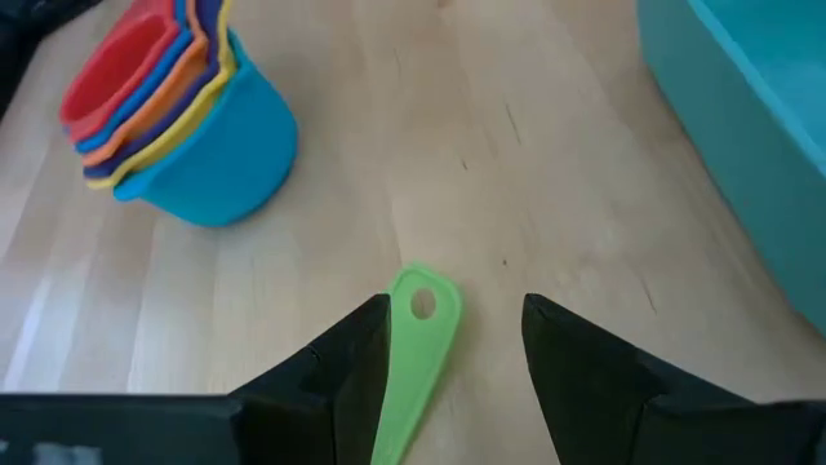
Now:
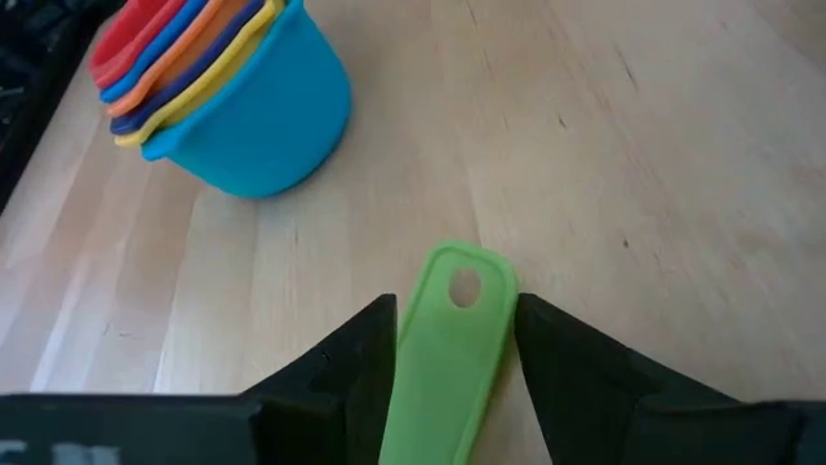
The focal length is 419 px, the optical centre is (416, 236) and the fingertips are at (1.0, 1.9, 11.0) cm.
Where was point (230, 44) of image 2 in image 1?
[191, 104]
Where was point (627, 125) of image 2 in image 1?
[510, 169]
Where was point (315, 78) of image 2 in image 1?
[264, 124]
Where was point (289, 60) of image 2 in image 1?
[242, 112]
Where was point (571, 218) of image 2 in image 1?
[468, 243]
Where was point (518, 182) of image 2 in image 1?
[431, 214]
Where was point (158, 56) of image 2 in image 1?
[128, 115]
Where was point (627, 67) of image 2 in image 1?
[512, 119]
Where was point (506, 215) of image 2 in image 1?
[421, 241]
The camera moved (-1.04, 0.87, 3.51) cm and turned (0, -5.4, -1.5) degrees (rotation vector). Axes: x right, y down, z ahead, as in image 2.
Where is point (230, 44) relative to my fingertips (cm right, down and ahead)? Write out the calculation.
Match in image 1: (191, 104)
Lens distortion: small
Corrected for the turn = (191, 104) rotated by (0, 5.4, 1.5) degrees = (243, 105)
Shift in y = 105 − 44 = 61 px
Pixels from centre = 105 − 236 = -131 px
Depth = (focal length × move down − pixels from centre × move ahead) ÷ shift = (419 × 0.87 − (-131) × 3.51) ÷ 61 = (364.53 − (-459.81)) ÷ 61 = 824.34 ÷ 61 = 13.5 cm
Right of the camera ≈ -6.1 cm
Down from the camera ≈ -6.3 cm
Offset = (right, down, depth) − fingertips = (-6.1, -6.3, 13.5) − (1.0, 1.9, 11.0) = (-7.1, -8.2, 2.5) cm
Between the fingers? no
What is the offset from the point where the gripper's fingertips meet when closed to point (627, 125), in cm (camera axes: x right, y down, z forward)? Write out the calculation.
Match in image 1: (510, 169)
Lens distortion: small
Corrected for the turn = (510, 169) rotated by (0, 5.4, 1.5) degrees = (554, 170)
Shift in x = 554 − 627 = -73 px
Pixels from centre = 554 − 416 = 138 px
Depth = (focal length × move right − pixels from centre × move ahead) ÷ shift = (419 × (-1.04) − 138 × 3.51) ÷ (-73) = (-435.76 − 484.38) ÷ (-73) = -920.14 ÷ (-73) = 12.6 cm
Right of the camera = (x − centre x) × depth ÷ focal length = (627 − 416) × 12.6 ÷ 419 = 6.3 cm
Down from the camera = (y − centre y) × depth ÷ focal length = (125 − 236) × 12.6 ÷ 419 = -3.3 cm
Offset = (right, down, depth) − fingertips = (6.3, -3.3, 12.6) − (1.0, 1.9, 11.0) = (5.3, -5.2, 1.6) cm
Between the fingers? no
